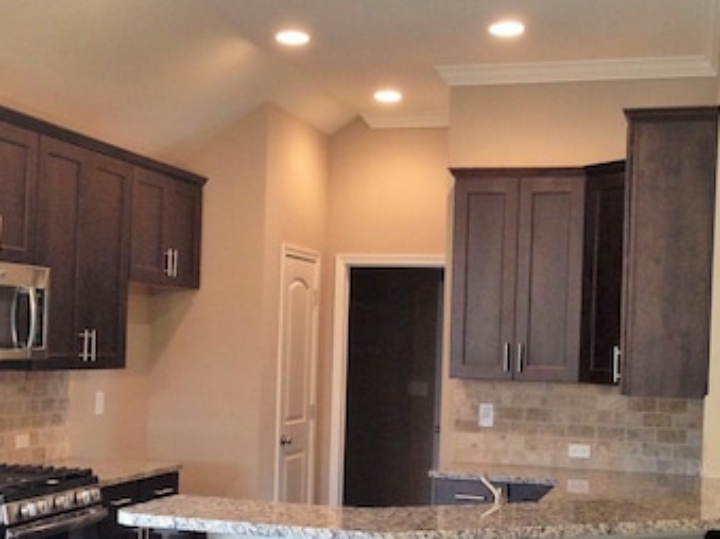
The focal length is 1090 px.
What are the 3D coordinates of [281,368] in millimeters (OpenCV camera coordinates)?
(-479, 602, 6610)

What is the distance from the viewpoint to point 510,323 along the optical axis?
5.64m

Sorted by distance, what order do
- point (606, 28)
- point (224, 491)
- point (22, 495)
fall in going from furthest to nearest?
point (224, 491)
point (606, 28)
point (22, 495)

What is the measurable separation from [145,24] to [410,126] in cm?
256

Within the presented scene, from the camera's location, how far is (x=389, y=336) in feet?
26.7

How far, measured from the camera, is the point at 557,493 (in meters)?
4.83

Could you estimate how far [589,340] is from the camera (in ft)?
18.0

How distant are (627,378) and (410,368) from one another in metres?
3.80

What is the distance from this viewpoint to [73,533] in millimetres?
4527

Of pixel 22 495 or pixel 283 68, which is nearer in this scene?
pixel 22 495

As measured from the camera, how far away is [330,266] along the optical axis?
24.0ft

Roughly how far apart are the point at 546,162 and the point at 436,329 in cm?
234

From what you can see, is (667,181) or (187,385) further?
(187,385)

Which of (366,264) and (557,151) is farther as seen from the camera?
(366,264)

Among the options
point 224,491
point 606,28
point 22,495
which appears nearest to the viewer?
point 22,495

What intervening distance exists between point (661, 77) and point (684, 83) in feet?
0.41

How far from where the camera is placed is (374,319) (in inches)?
321

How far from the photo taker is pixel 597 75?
5917 mm

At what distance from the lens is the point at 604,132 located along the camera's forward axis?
5.92 metres

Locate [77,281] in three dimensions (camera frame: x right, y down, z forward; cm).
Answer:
(-133, 6, 511)

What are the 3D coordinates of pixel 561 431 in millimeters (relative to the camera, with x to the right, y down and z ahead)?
(1072, 864, 5766)

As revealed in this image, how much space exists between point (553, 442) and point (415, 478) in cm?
241

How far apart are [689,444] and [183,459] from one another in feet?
9.35
